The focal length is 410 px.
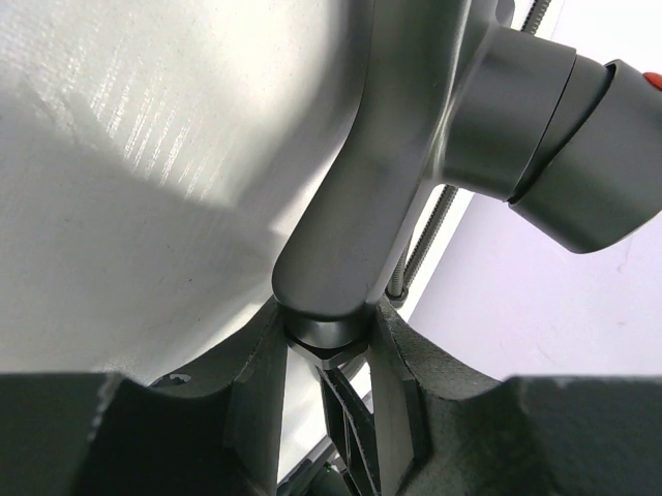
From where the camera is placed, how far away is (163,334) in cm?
11.3

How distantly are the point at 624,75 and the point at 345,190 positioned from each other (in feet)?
0.28

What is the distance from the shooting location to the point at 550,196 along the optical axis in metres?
0.13

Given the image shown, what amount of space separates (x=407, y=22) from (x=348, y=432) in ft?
0.57

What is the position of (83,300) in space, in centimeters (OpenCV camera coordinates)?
(-5.2, 0.9, 8.3)

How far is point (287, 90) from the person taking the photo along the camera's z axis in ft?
0.36

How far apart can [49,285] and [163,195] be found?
0.093 ft

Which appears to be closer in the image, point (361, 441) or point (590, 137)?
point (590, 137)

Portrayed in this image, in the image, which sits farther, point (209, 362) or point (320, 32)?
point (320, 32)

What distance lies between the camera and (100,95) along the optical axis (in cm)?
6.6

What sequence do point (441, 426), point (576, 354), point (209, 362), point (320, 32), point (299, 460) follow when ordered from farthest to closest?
point (576, 354), point (299, 460), point (320, 32), point (209, 362), point (441, 426)

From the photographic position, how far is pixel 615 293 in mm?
731

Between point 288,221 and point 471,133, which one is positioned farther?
point 288,221

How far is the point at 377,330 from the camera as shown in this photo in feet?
0.40

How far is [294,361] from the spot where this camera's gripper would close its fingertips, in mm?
99

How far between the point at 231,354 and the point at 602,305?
2.717ft

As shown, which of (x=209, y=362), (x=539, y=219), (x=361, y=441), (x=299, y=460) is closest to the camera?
(x=209, y=362)

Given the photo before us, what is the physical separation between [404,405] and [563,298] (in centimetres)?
79.7

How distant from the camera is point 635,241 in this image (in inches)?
28.75

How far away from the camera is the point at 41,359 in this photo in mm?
80

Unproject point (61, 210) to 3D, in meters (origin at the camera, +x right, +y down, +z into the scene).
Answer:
(-0.047, -0.008, 0.070)

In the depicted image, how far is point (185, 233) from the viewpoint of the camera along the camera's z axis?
0.10 m

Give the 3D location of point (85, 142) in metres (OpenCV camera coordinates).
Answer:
(-0.042, -0.019, 0.068)

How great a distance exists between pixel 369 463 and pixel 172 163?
0.15 m

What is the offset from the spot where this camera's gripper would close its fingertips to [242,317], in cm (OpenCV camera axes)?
(-3.2, 0.6, 0.1)

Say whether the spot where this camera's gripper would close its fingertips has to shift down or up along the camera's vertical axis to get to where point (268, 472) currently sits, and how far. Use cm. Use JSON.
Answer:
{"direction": "down", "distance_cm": 3.9}

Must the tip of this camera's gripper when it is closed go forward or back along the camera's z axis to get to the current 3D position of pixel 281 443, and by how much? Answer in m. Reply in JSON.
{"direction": "forward", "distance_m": 0.176}
